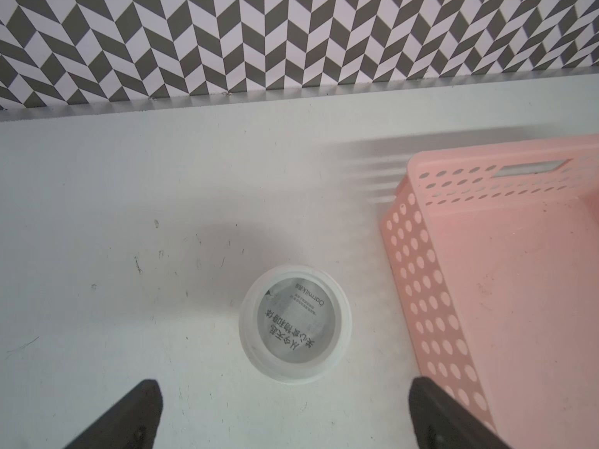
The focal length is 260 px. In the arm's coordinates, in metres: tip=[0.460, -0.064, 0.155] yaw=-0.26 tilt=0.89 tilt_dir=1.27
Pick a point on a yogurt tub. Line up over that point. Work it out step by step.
Yogurt tub: at (295, 311)
Spot straight below the gripper: (265, 373)
Offset right in the image ~ 0.020 m
Offset up in the image ~ 0.034 m
Image right, in the arm's axes = (cos(yaw), sin(yaw)) = (cos(-0.26), sin(-0.26)) = (0.966, -0.257)
Image up, in the arm's axes = (-sin(yaw), cos(yaw)) = (0.257, 0.966)
Move = offset right * image right + offset up * image up = 0.020 * (0.966, -0.257) + 0.034 * (0.257, 0.966) = (0.028, 0.028) m
Target = tip + move = (0.460, -0.064) + (0.028, 0.028) = (0.488, -0.036) m
Distance to move = sqrt(0.028**2 + 0.028**2) = 0.040 m
Lined up before moving (within 0.02 m)? 0.040 >= 0.02, so no
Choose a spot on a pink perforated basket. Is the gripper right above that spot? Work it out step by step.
Pink perforated basket: at (502, 224)
Spot straight below the gripper: (265, 373)
Offset right in the image ~ 0.255 m
Offset up in the image ~ 0.130 m
Image right, in the arm's axes = (cos(yaw), sin(yaw)) = (cos(-0.26), sin(-0.26)) = (0.966, -0.257)
Image up, in the arm's axes = (-sin(yaw), cos(yaw)) = (0.257, 0.966)
Move = offset right * image right + offset up * image up = 0.255 * (0.966, -0.257) + 0.130 * (0.257, 0.966) = (0.280, 0.060) m
Target = tip + move = (0.460, -0.064) + (0.280, 0.060) = (0.740, -0.004) m
Distance to move = sqrt(0.280**2 + 0.060**2) = 0.286 m
Lined up (within 0.02 m)? 0.286 >= 0.02, so no
